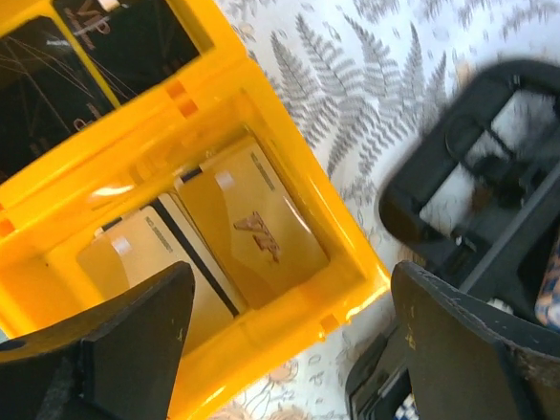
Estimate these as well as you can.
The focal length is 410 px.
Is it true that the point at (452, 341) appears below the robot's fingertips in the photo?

Yes.

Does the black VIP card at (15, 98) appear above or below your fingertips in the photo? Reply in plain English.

The black VIP card at (15, 98) appears above the fingertips in the photo.

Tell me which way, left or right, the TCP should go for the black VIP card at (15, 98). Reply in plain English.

To line up with the black VIP card at (15, 98), the gripper must shift left.

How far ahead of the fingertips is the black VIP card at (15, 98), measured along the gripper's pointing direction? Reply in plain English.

Only counting the approach direction, the black VIP card at (15, 98) is forward of the fingertip plane by 4.6 in.

